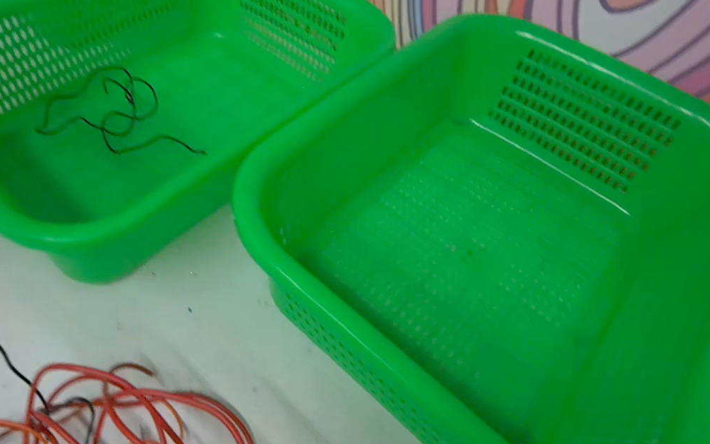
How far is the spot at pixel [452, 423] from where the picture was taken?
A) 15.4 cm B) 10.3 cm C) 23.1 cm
C

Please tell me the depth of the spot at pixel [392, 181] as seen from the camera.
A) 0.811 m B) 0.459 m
B

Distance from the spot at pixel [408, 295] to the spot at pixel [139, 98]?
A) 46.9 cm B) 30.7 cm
B

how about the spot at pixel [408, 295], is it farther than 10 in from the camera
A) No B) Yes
B

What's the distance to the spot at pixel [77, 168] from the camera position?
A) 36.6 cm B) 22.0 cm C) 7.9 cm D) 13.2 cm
A

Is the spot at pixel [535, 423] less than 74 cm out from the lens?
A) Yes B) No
A

